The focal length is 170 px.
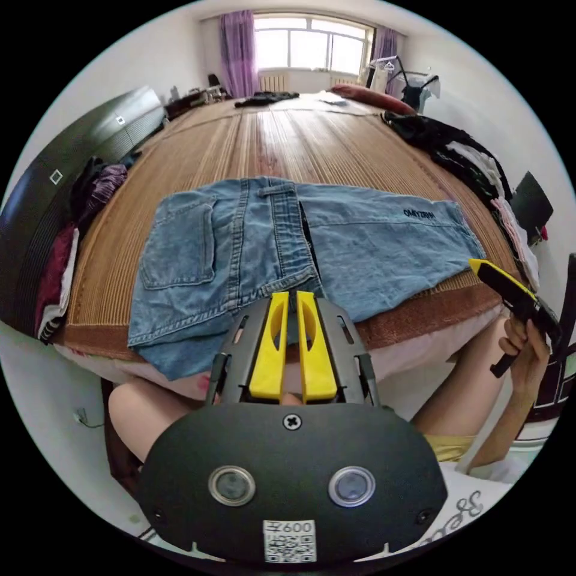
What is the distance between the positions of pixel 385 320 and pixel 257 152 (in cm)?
90.1

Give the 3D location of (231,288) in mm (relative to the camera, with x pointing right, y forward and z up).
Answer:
(-130, 351, 13)

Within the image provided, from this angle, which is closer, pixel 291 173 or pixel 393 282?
pixel 393 282

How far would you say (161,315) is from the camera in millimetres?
362

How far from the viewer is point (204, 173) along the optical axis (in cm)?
60.6

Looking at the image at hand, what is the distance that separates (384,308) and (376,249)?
0.17m

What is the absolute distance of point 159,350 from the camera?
346 mm

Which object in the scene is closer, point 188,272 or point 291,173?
point 188,272

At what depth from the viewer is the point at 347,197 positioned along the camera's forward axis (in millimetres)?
502

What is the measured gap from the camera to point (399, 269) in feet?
1.39

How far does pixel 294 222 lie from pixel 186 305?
334mm

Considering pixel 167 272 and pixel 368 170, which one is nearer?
pixel 167 272

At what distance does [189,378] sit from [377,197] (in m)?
0.83

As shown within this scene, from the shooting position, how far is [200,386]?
0.39 metres

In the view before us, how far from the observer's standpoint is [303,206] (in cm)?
46.8

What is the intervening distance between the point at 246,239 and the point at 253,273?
0.09m

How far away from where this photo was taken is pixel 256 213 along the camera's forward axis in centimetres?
40.4

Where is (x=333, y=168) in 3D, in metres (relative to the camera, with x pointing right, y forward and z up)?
(0.181, 0.598, 0.540)

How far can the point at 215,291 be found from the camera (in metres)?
0.35

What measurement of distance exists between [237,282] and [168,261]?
9.66 inches

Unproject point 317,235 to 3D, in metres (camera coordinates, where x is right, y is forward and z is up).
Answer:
(0.068, 0.434, 0.159)
